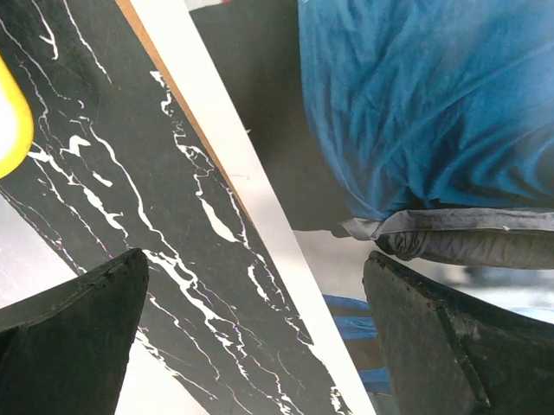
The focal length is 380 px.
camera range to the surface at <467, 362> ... 0.08m
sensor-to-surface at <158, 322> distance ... 0.26m
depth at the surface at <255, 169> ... 0.14m
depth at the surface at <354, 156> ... 0.13m
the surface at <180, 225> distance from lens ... 0.19m
